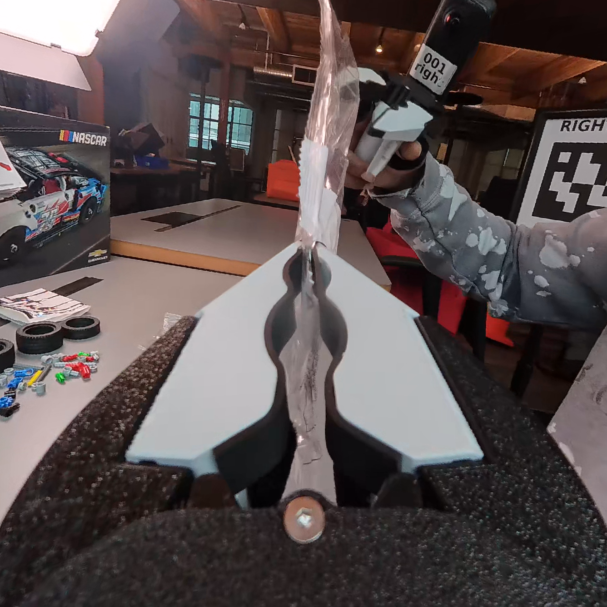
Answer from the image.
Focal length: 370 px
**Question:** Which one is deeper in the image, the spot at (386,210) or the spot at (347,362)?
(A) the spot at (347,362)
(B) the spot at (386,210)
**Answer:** (B)

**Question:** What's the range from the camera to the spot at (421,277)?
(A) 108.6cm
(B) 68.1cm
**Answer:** (A)

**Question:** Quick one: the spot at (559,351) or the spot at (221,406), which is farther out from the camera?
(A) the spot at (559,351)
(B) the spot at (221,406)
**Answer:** (A)

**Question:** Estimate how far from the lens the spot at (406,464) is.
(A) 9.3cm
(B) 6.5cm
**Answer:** (B)

